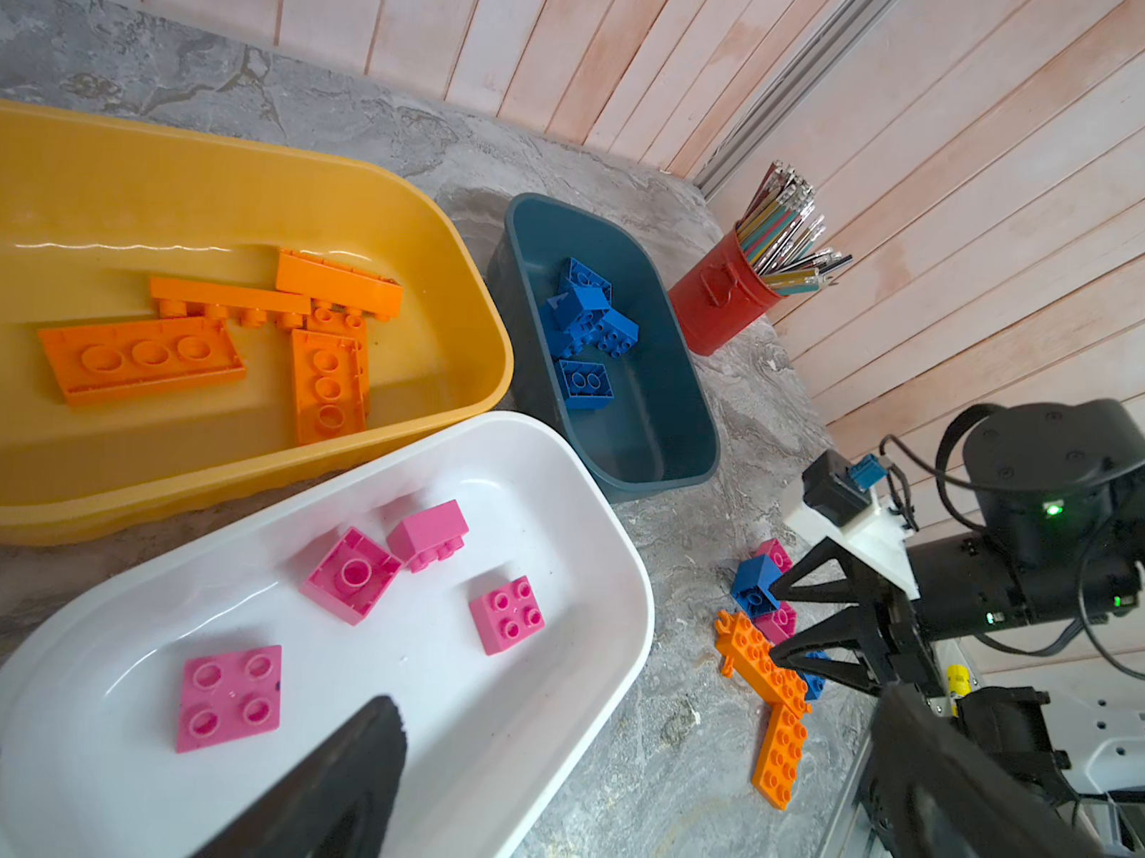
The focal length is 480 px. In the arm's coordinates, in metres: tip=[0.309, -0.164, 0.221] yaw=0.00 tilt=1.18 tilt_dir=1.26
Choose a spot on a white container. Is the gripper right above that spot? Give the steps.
White container: at (80, 784)
Going straight down, the gripper lands at: (369, 770)
Error right in the image: about -0.098 m
Error up in the image: about -0.006 m
Image right, in the arm's axes = (cos(yaw), sin(yaw)) = (cos(0.00), sin(0.00)) = (1.000, 0.000)
Image up, in the arm's axes = (-sin(yaw), cos(yaw)) = (0.000, 1.000)
Move = error right * image right + error up * image up = -0.098 * (1.000, 0.000) + (-0.006) * (0.000, 1.000) = (-0.098, -0.006) m
Goal = tip + move = (0.309, -0.164) + (-0.098, -0.006) = (0.211, -0.170) m
Length of the move = sqrt((-0.098)^2 + (-0.006)^2) = 0.098 m
Lined up (within 0.02 m)? 0.098 >= 0.02, so no
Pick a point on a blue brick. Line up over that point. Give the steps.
Blue brick: at (758, 573)
Going straight down, the gripper lands at: (369, 770)
Error right in the image: about 0.284 m
Error up in the image: about 0.145 m
Image right, in the arm's axes = (cos(yaw), sin(yaw)) = (cos(0.00), sin(0.00)) = (1.000, 0.000)
Image up, in the arm's axes = (-sin(yaw), cos(yaw)) = (0.000, 1.000)
Move = error right * image right + error up * image up = 0.284 * (1.000, 0.000) + 0.145 * (0.000, 1.000) = (0.284, 0.145) m
Goal = tip + move = (0.309, -0.164) + (0.284, 0.145) = (0.593, -0.019) m
Length of the move = sqrt(0.284^2 + 0.145^2) = 0.319 m
Already lined up (within 0.02 m)? 0.319 >= 0.02, so no
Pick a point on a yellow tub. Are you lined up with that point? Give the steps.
Yellow tub: at (99, 204)
Going straight down, the gripper lands at: (369, 770)
Error right in the image: about -0.188 m
Error up in the image: about 0.208 m
Image right, in the arm's axes = (cos(yaw), sin(yaw)) = (cos(0.00), sin(0.00)) = (1.000, 0.000)
Image up, in the arm's axes = (-sin(yaw), cos(yaw)) = (0.000, 1.000)
Move = error right * image right + error up * image up = -0.188 * (1.000, 0.000) + 0.208 * (0.000, 1.000) = (-0.188, 0.208) m
Goal = tip + move = (0.309, -0.164) + (-0.188, 0.208) = (0.121, 0.044) m
Length of the move = sqrt((-0.188)^2 + 0.208^2) = 0.280 m
Lined up (within 0.02 m)? 0.280 >= 0.02, so no
